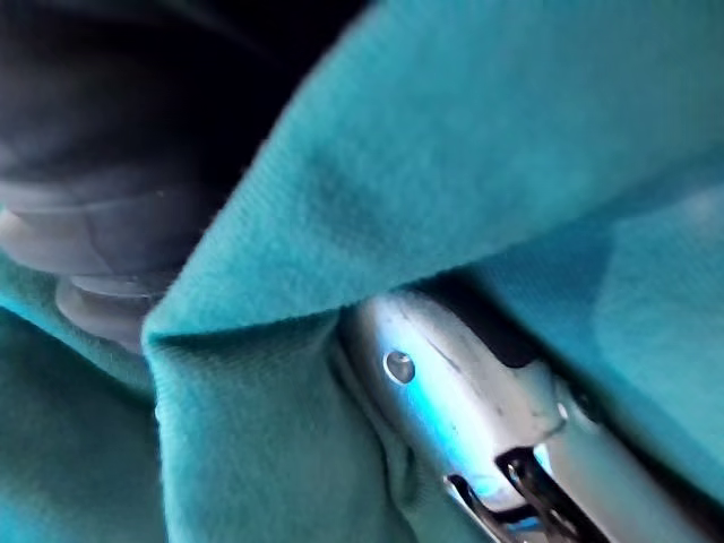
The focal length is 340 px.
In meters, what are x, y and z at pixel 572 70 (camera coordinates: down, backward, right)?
(-0.029, -0.046, 0.030)

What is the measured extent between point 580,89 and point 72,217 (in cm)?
9.0

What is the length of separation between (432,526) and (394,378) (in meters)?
0.042

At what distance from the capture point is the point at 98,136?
60 mm

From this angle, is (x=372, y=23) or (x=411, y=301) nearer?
(x=372, y=23)

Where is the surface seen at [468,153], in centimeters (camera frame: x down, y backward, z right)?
(-1.8, -4.8, 1.6)

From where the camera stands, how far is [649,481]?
62mm

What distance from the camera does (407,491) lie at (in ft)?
0.258

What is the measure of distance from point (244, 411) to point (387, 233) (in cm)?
3.8

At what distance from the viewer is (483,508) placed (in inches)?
2.52

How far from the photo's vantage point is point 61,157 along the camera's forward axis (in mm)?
61

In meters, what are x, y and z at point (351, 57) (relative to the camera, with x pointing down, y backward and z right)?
(-0.026, -0.038, 0.000)

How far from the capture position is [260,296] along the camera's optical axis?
0.170 ft

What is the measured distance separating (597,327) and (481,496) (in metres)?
0.037

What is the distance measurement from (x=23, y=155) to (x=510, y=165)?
82mm

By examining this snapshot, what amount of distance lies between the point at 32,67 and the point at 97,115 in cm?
1.0

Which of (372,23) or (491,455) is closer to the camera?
(372,23)

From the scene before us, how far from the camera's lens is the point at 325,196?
60mm

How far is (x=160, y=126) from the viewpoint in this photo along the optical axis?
6.2cm

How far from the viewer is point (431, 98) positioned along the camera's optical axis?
0.043 metres
